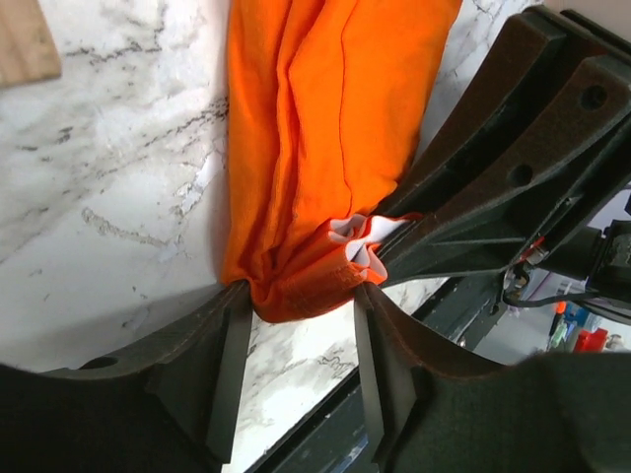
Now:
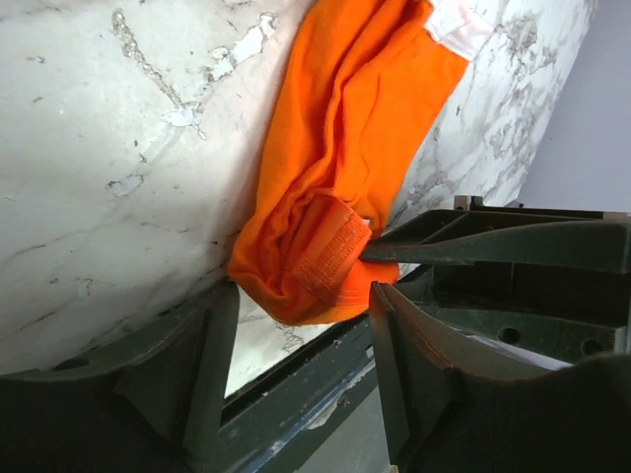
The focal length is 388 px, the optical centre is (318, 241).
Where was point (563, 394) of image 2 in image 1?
on the gripper
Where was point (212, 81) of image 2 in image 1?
[184, 214]
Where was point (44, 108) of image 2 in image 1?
[54, 300]
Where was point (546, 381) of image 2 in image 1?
on the gripper
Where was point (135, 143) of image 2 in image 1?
[134, 289]
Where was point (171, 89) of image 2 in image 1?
[149, 238]
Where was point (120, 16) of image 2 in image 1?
[88, 210]
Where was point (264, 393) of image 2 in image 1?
[327, 415]
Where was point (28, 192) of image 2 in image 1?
[62, 358]
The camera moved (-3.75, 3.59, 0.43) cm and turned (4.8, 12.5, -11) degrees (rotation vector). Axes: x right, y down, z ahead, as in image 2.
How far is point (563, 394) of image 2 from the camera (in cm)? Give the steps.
In image 1: it moves with the camera, so can't triangulate
Depth ~ 3.7 cm
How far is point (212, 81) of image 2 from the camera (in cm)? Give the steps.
In image 1: (184, 214)
Lens distortion: small
Without the rotation = (184, 214) rotated by (-4.8, -12.5, 11) degrees = (87, 209)
Disparity in y = 209 - 81 = 128 px
Pixels from centre = 209 - 241 = -32 px
Depth = (focal length * move down - pixels from centre * move ahead) / disparity = (388 * 3.59 - (-32) * 0.43) / 128 = (1392.92 - (-13.76)) / 128 = 1406.68 / 128 = 11.0 cm
